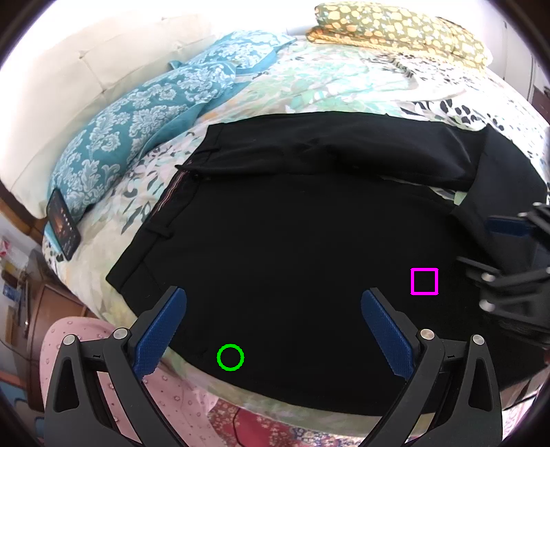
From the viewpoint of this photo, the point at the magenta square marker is 140 mm away.
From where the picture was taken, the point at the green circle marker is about 145 mm away.
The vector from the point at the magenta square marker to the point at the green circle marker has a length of 171 mm.
